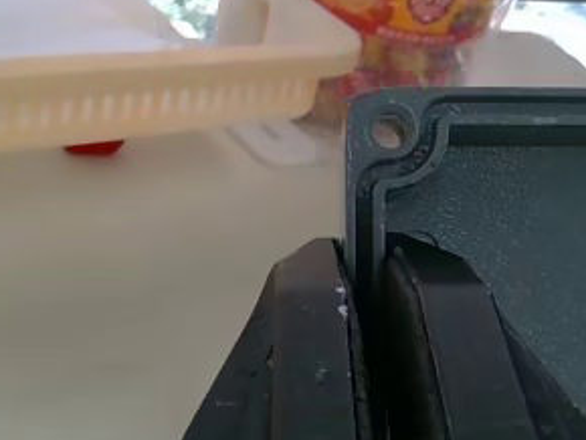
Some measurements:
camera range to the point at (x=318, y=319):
3 inches
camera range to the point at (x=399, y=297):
3 inches
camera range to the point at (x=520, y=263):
4 inches
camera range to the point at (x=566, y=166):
4 inches
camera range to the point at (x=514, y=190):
4 inches
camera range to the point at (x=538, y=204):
4 inches
